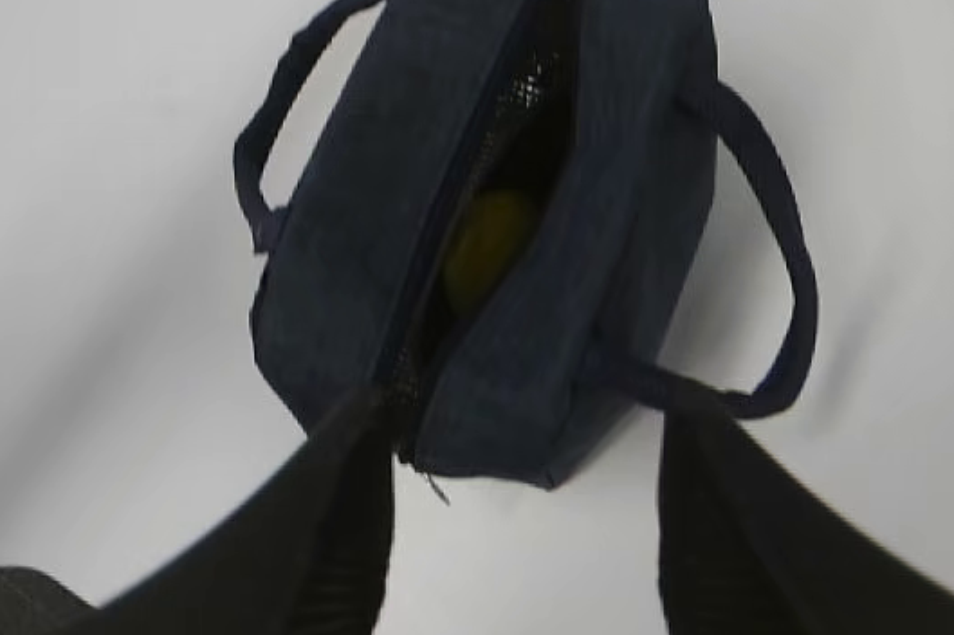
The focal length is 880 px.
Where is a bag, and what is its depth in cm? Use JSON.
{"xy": [581, 64], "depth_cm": 31.5}
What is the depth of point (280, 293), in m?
0.314
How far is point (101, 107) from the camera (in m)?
0.569
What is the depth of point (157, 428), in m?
0.507
